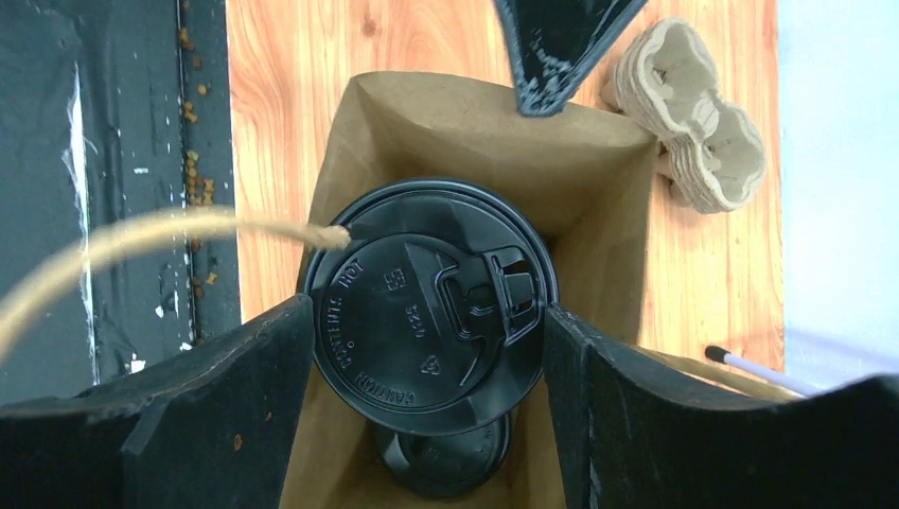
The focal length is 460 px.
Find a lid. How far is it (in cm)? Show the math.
Position in the image: (432, 296)
Opposite edges: (410, 181), (457, 432)
Span in the image = √((457 − 410)² + (432 − 181)²) = 255 px
True span ≈ 8.1 cm
Distance from the camera = focal length × true span / span in the image = 460 × 8.1 / 255 = 14.6 cm
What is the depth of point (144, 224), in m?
0.33
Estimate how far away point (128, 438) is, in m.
0.06
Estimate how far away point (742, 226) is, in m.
0.61
